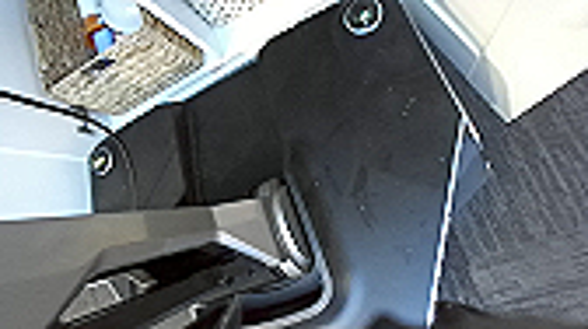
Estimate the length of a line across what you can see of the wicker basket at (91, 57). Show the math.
Actual span ≈ 35.3 cm
Edges: (36, 49), (189, 72)
Span in pixels = √((189 − 36)² + (72 − 49)²) = 155 px
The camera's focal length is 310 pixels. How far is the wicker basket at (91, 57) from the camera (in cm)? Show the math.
Distance = focal length × actual span ÷ span in pixels = 310 × 35.3 ÷ 155 = 70.6 cm
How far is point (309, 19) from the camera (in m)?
0.482
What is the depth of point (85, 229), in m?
0.169
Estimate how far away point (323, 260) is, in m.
0.380
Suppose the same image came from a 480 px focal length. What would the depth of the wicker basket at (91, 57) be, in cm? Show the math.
Distance = focal length × actual span ÷ span in pixels = 480 × 35.3 ÷ 155 = 109.3 cm
